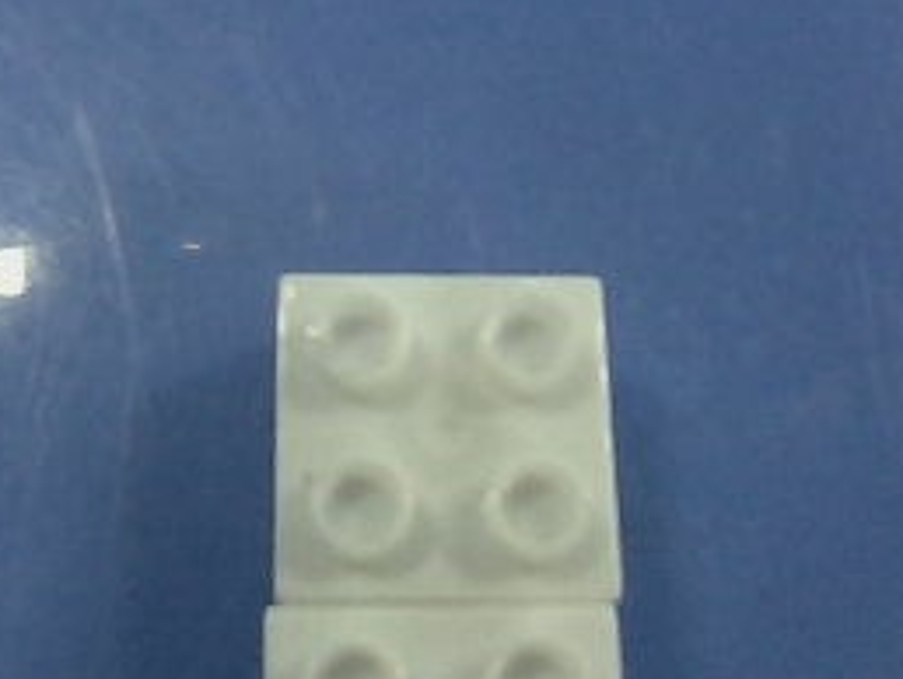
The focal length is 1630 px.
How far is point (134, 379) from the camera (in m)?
0.176
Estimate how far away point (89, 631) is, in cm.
16.6
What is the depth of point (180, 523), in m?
0.170
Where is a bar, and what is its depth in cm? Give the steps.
Pixel: (446, 603)
Opposite edges: (264, 631), (617, 631)
Size in the image = 617 - 264 = 353 px
Actual size ~ 3.2 cm
Depth = focal length * actual size / size in the image = 1630 * 3.2 / 353 = 14.8 cm
